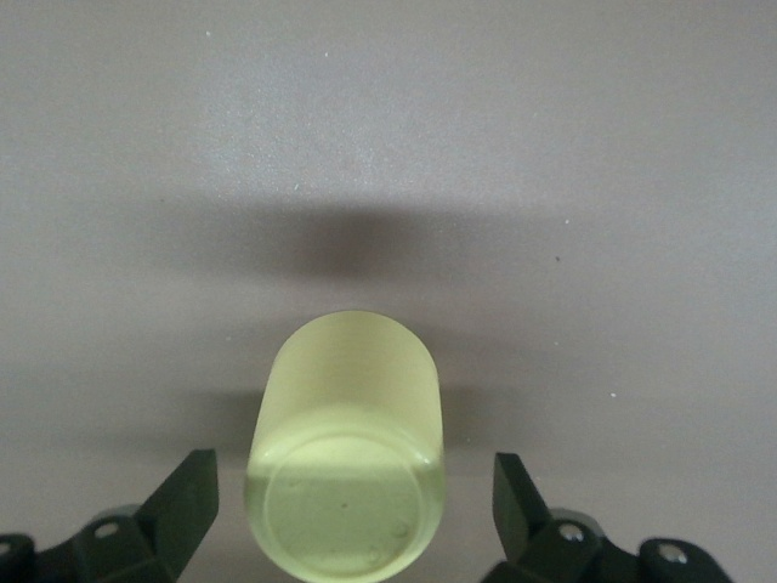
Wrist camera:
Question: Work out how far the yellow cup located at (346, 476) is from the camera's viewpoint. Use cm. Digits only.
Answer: 12.8

